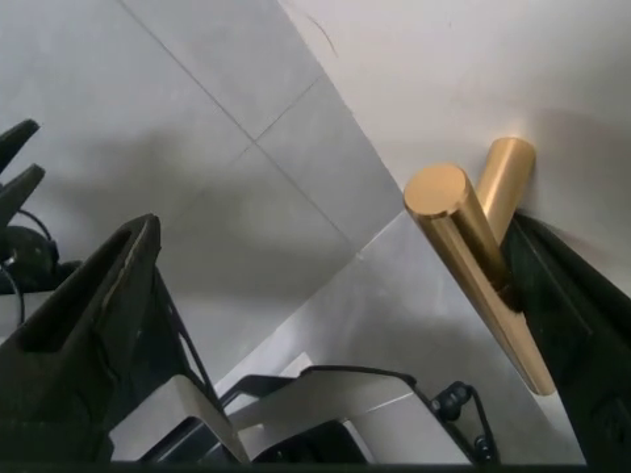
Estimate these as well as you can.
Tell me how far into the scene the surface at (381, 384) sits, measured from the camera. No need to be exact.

70 cm

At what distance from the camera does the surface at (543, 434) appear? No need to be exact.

65 cm

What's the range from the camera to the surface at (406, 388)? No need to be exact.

68 cm

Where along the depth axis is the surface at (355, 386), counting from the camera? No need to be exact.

70 cm

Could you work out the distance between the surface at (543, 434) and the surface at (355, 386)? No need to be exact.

28 cm

